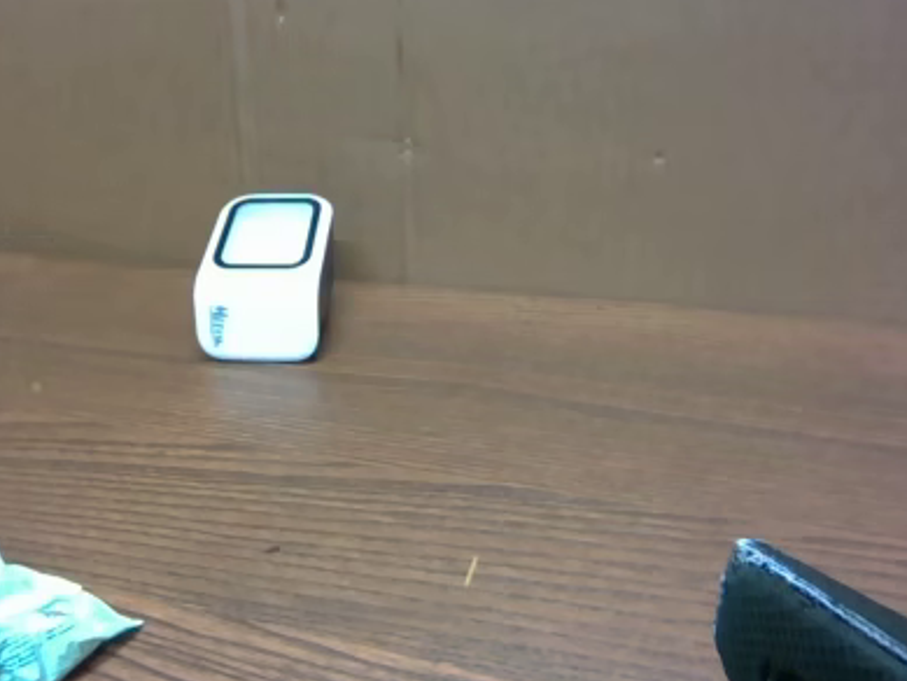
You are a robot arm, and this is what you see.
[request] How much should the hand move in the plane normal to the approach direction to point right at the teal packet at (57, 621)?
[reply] Left: 11.8 centimetres / down: 17.3 centimetres
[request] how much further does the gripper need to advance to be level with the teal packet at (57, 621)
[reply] 15.1 centimetres
